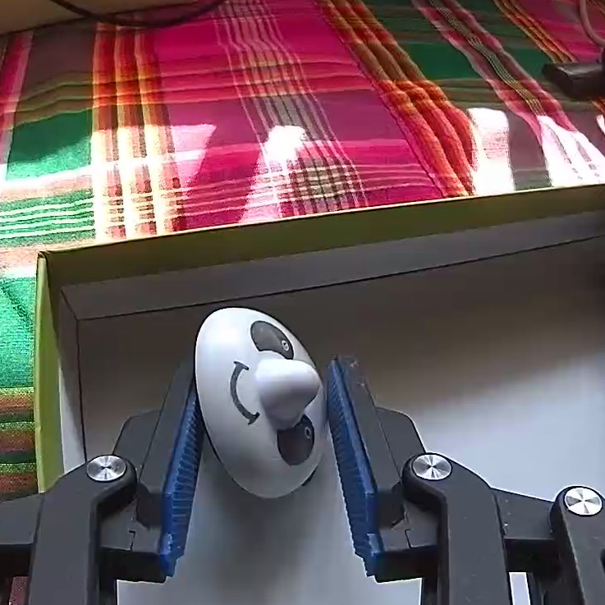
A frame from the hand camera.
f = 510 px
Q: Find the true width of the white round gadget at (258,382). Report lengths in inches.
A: Around 1.0 in, I'd say.
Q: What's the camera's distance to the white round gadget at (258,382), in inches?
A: The depth is 4.1 in.
